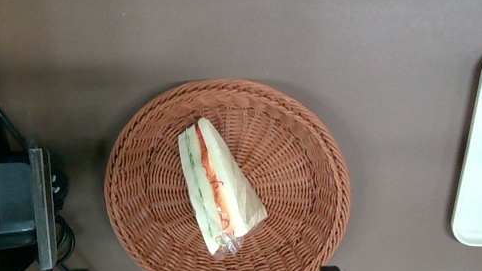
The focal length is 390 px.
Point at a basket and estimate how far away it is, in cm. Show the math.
Pixel: (288, 154)
Opposite edges: (105, 191), (349, 191)
Span in pixels = 349 - 105 = 244 px
True span: about 28.7 cm
Depth = focal length * true span / span in pixels = 390 * 28.7 / 244 = 45.9 cm
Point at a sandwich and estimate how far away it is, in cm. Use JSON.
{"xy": [226, 203], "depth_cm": 40.3}
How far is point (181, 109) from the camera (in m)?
0.449
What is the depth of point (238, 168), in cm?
46.4
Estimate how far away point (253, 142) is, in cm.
47.4
